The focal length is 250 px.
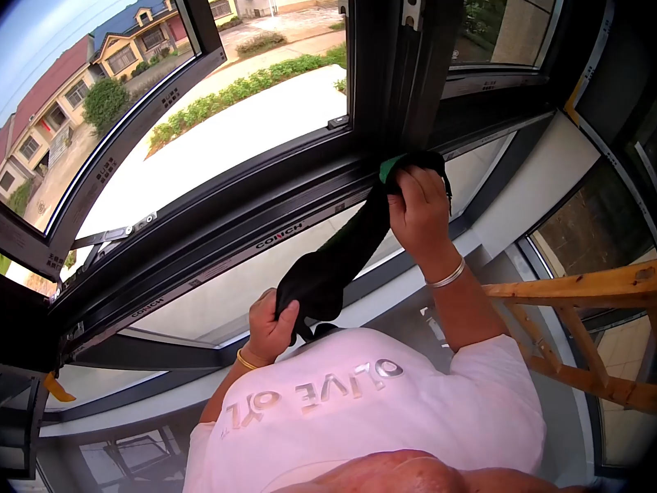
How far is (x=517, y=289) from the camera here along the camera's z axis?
2.032 feet

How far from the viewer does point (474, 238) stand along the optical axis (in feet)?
3.782

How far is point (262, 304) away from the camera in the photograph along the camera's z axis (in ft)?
1.077

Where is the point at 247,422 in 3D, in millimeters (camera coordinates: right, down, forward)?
(-87, 193, 217)

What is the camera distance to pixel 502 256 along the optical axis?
46.12 inches

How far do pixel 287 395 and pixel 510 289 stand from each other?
30.34 inches

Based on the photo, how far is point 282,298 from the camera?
0.323 meters

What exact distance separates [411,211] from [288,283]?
0.592 ft

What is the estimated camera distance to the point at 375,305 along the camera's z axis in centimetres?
108.4

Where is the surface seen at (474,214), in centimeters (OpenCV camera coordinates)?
(71.5, -15.6, 107.9)

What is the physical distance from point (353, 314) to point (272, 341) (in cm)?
78.3

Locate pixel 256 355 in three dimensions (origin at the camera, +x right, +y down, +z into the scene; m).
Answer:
(-0.105, 0.161, 0.337)

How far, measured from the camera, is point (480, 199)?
0.995 meters

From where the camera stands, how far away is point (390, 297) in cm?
109.6

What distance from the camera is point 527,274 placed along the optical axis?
1.067 meters
